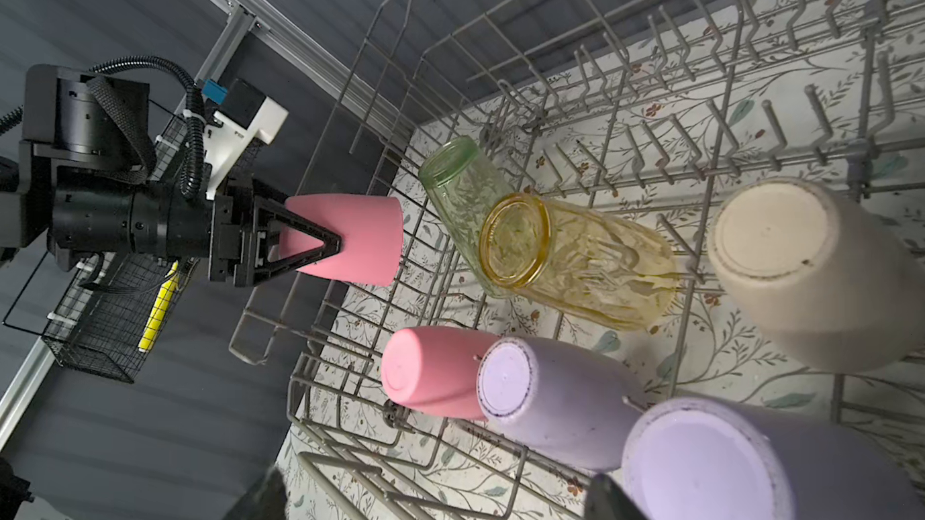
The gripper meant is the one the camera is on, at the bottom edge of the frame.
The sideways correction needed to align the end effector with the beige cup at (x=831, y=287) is 7 inches to the right.
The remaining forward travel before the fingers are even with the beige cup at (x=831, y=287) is 4 inches.
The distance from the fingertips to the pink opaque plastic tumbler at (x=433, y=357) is 11 inches.
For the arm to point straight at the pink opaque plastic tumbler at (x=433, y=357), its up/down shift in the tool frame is 6 inches down.
